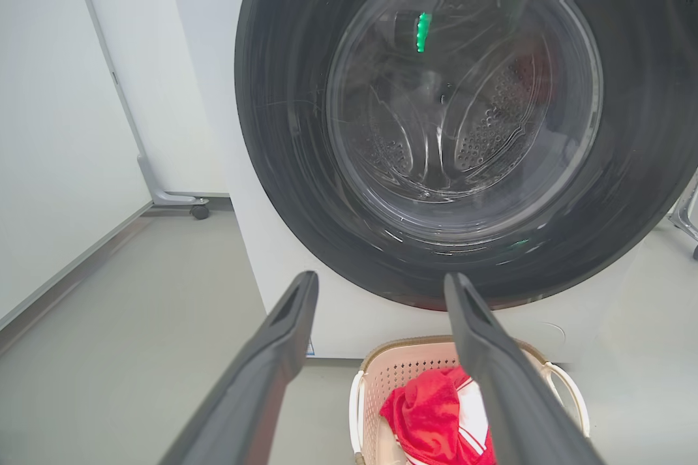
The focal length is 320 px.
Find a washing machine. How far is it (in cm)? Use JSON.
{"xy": [458, 135], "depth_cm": 37.0}
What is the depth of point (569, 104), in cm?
31.8
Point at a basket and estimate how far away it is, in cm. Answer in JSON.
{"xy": [403, 357], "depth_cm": 45.3}
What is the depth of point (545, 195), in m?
0.366
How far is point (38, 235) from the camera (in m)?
0.498
